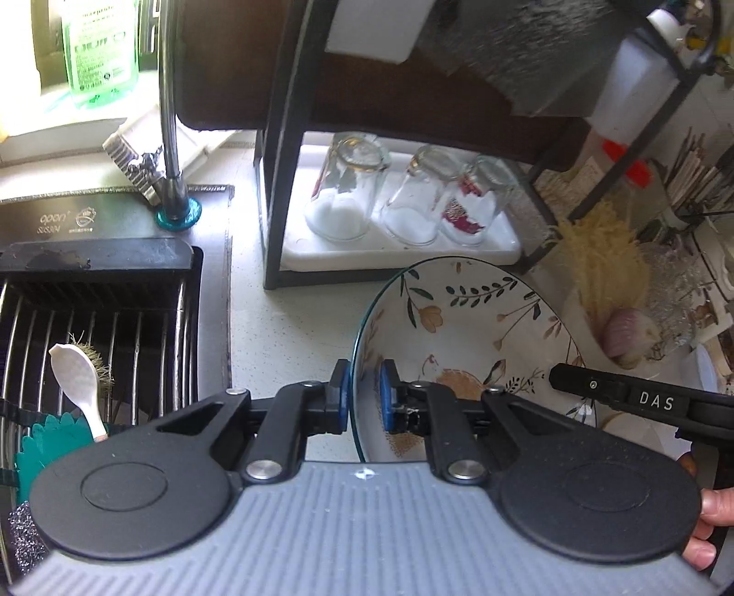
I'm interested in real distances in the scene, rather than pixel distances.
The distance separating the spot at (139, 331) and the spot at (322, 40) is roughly 29.9 cm.
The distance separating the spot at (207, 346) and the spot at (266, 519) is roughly 20.9 cm.
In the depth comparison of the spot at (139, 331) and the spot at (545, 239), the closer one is the spot at (139, 331).
